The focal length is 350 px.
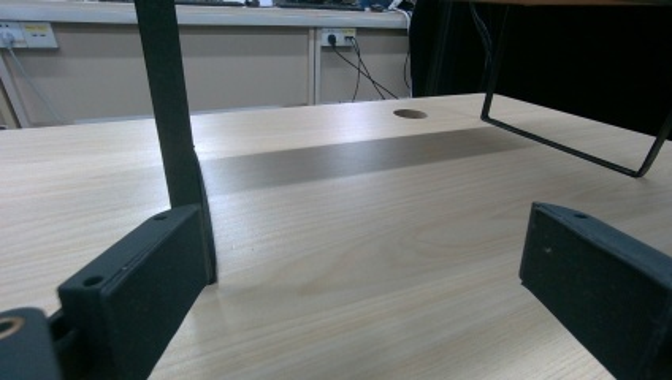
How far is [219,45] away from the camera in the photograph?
1331mm

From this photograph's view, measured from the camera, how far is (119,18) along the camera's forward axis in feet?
3.87

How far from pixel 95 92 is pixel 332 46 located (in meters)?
0.94

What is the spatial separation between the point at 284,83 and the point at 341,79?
0.27 m

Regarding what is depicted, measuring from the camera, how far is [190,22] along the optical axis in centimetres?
126.5

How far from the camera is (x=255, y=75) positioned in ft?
4.69

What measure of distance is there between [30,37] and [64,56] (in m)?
0.09

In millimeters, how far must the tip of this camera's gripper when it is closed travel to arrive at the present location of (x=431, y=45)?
1411

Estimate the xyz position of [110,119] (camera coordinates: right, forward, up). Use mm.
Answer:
(-869, 1319, 277)

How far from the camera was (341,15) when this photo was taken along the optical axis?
1.48 metres

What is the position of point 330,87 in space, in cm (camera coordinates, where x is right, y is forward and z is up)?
(-2.4, 157.8, 47.5)

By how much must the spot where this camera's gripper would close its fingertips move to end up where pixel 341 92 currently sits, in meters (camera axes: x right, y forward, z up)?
(0.018, 1.497, 0.469)

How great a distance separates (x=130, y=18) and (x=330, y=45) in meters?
0.75

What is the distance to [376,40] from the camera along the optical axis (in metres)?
1.57

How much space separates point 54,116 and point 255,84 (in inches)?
29.33

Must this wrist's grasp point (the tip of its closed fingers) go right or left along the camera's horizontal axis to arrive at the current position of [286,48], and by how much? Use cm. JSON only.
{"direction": "left", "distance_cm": 21.5}

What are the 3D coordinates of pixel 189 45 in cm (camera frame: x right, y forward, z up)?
(-55.3, 129.7, 55.4)

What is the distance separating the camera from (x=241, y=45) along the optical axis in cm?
136.0

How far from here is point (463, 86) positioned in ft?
4.37

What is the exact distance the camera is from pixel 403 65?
167.3 centimetres

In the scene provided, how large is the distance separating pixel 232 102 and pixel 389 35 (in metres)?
0.77
